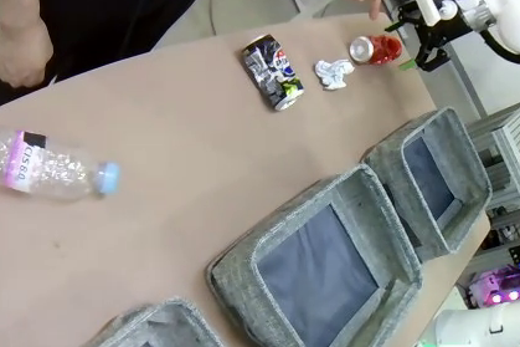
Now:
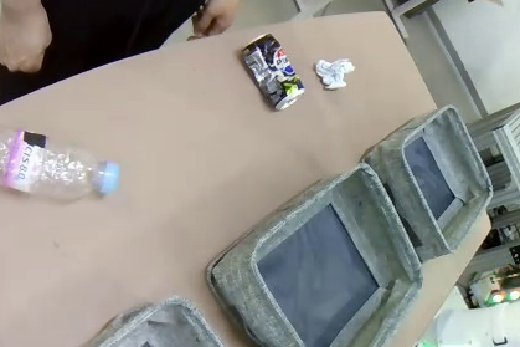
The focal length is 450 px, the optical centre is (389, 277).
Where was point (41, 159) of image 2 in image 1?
[41, 160]
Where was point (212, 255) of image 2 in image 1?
[212, 256]
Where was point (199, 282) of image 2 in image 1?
[199, 283]
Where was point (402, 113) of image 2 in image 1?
[401, 114]
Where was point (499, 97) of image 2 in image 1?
[499, 98]
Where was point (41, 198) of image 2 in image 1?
[41, 198]
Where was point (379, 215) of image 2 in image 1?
[378, 216]
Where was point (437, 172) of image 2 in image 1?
[436, 173]
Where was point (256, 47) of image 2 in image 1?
[255, 48]
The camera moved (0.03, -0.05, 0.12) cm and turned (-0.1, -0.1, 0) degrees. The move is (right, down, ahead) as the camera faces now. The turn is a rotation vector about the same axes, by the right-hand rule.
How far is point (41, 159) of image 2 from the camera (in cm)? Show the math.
Same point in image 1: (41, 160)
Lens distortion: too large to triangulate
Depth ≈ 32.0 cm
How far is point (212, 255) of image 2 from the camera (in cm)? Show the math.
Same point in image 1: (212, 256)
Lens distortion: too large to triangulate
Depth ≈ 51.2 cm
